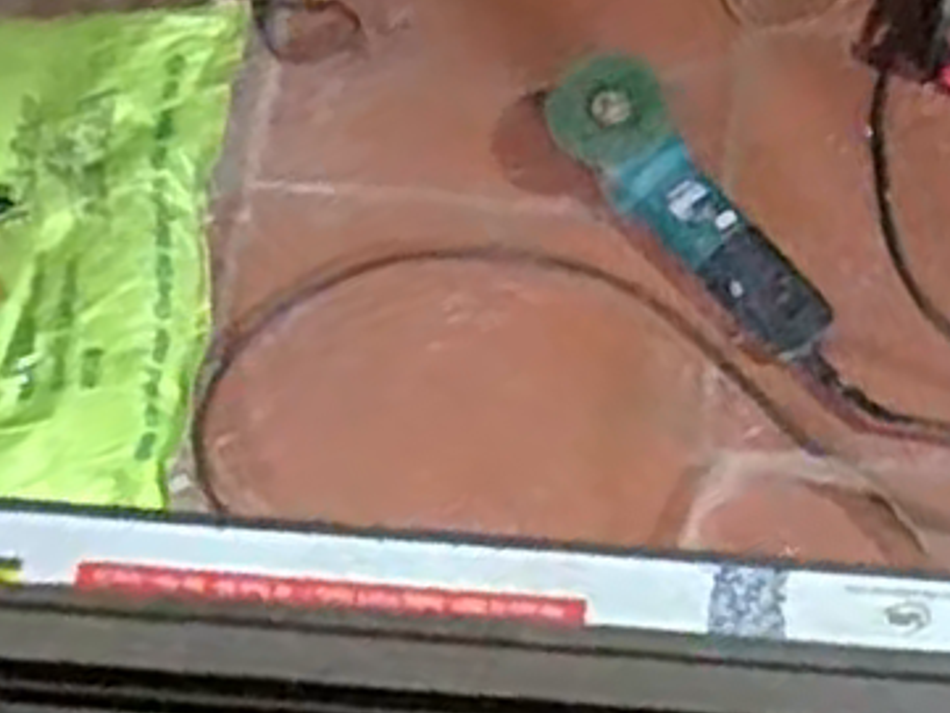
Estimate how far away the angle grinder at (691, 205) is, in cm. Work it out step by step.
Edge pixels: (572, 66), (809, 362)
Physical span: about 30.8 cm
Apparent span = sqrt((809 - 572)^2 + (362 - 66)^2) = 379 px
Focal length: about 1720 px
Depth = focal length * physical span / apparent span = 1720 * 30.8 / 379 = 139.8 cm
